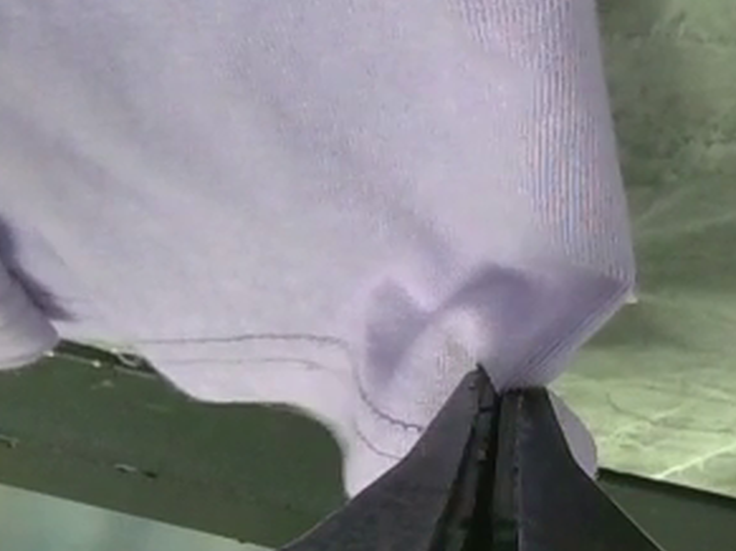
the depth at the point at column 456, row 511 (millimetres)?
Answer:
92 mm.
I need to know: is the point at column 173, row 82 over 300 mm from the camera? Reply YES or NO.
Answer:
NO.
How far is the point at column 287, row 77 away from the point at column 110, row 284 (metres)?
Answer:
0.077 m.
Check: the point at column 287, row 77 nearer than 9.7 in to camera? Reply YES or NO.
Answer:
YES.
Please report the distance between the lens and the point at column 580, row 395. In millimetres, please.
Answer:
191 mm.
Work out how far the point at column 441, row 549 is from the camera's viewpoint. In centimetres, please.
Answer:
8.2 cm.
